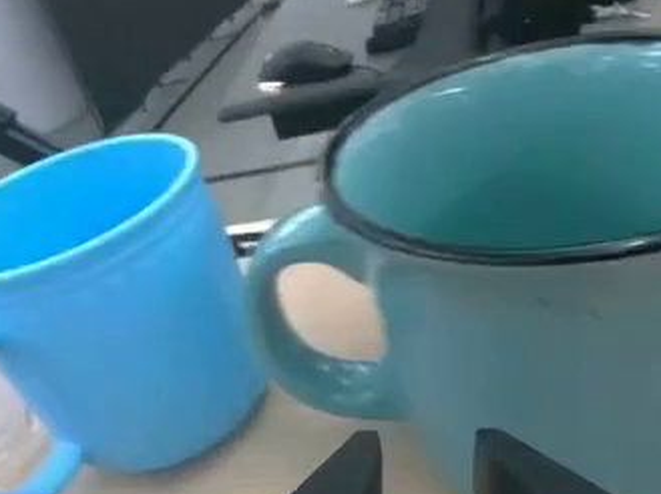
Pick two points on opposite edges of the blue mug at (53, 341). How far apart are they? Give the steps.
Real size ≈ 9.7 cm
Opposite edges: (2, 179), (93, 464)
Apparent size = √((93 - 2)² + (464 - 179)²) = 299 px
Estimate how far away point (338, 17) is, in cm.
96.3
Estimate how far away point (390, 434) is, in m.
0.215
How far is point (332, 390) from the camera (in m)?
0.187
